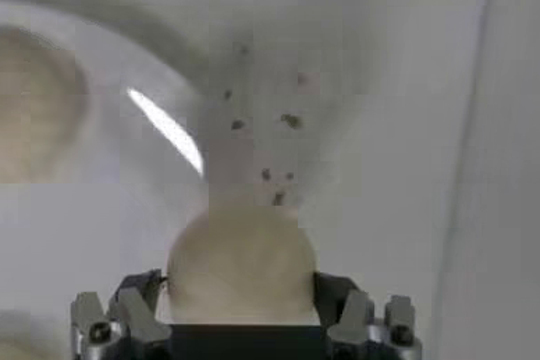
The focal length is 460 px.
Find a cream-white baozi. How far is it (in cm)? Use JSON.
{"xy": [241, 267], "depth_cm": 21.3}
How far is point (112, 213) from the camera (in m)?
0.318
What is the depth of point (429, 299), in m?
0.354
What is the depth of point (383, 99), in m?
0.355
